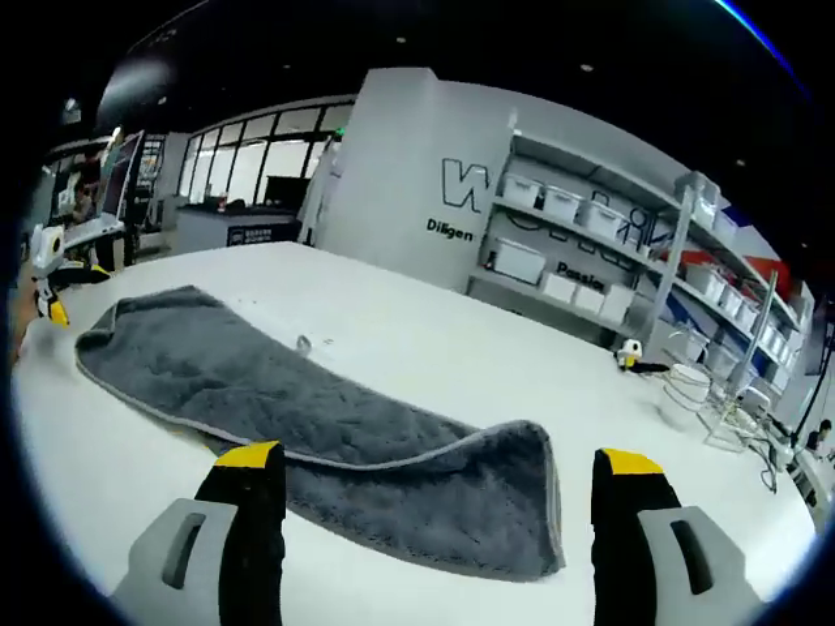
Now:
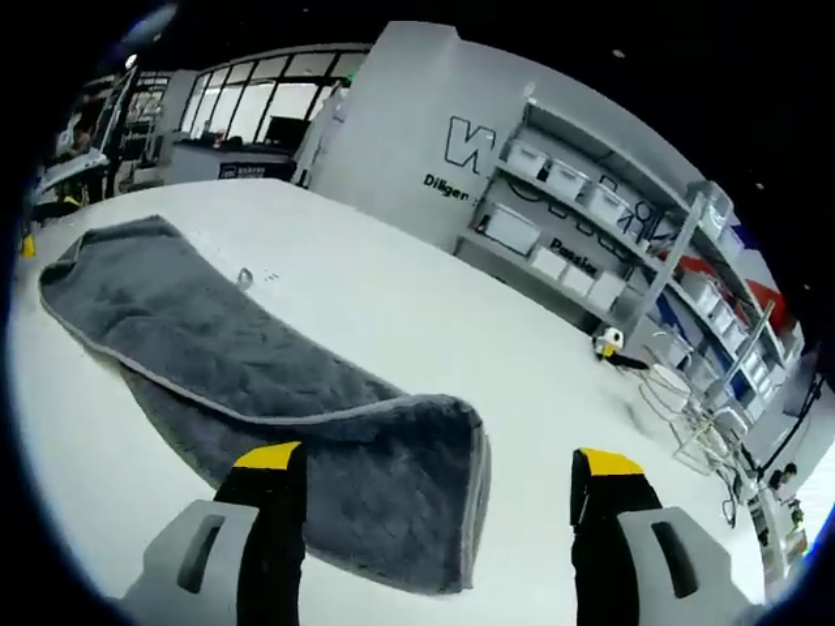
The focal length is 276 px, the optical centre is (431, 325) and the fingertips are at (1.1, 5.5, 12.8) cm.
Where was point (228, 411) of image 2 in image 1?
[339, 464]
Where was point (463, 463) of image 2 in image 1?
[538, 471]
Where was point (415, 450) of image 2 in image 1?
[499, 469]
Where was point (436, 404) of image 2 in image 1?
[513, 429]
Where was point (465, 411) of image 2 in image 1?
[535, 429]
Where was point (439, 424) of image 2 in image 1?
[516, 445]
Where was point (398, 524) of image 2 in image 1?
[500, 529]
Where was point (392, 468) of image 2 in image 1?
[484, 486]
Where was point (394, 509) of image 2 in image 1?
[494, 518]
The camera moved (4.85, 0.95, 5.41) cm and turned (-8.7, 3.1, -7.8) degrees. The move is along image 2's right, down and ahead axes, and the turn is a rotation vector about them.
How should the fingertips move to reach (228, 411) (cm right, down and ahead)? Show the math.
In image 1: (339, 464)
Lens distortion: too large to triangulate
Estimated depth ≈ 15.3 cm
Right of the camera ≈ -14.7 cm
Down from the camera ≈ 6.2 cm
From the fingertips = (right, down, depth) - fingertips = (-14.7, 6.2, 15.3) - (1.1, 5.5, 12.8) = (-15.8, 0.7, 2.5) cm
Is that point where the fingertips would close? no
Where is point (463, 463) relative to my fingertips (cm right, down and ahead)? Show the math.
In image 1: (538, 471)
Lens distortion: too large to triangulate
Estimated depth ≈ 19.6 cm
Right of the camera ≈ 2.5 cm
Down from the camera ≈ 10.8 cm
From the fingertips = (right, down, depth) - fingertips = (2.5, 10.8, 19.6) - (1.1, 5.5, 12.8) = (1.4, 5.3, 6.8) cm
Is that point where the fingertips would close? no
